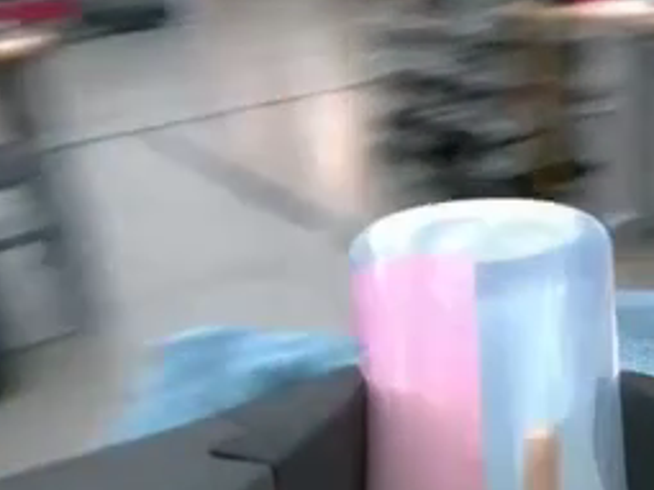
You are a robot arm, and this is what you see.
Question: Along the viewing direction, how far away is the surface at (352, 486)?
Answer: About 86 millimeters.

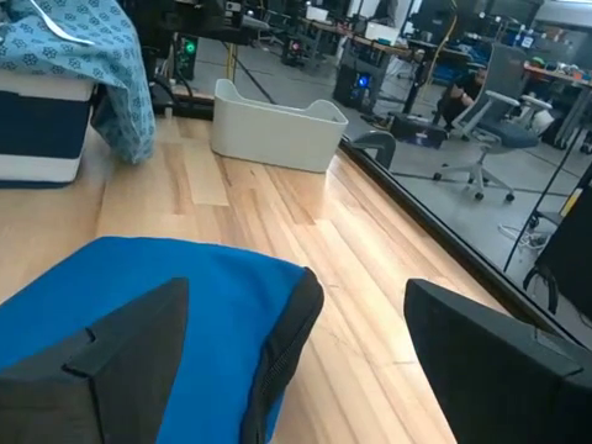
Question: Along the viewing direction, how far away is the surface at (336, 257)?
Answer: About 413 millimeters.

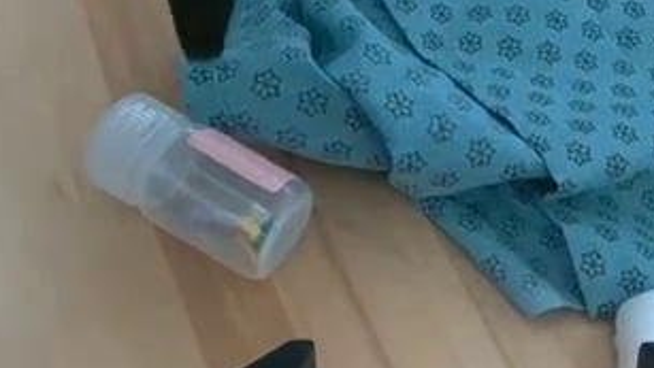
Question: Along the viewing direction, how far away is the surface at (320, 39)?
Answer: About 243 millimeters.

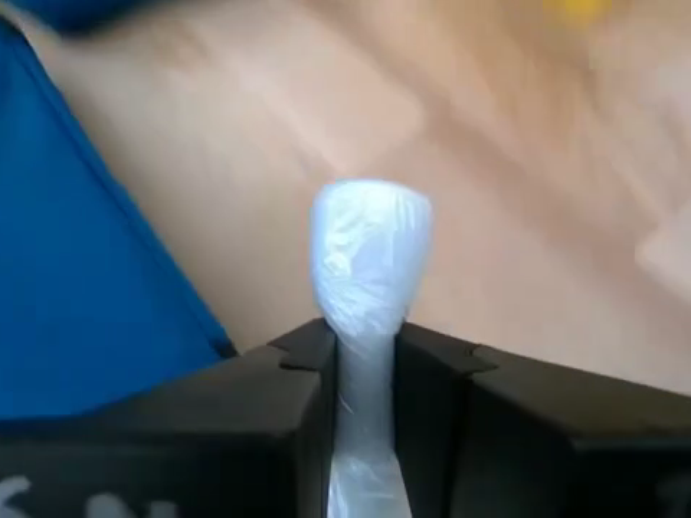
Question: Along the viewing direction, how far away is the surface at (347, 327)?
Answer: About 88 millimeters.

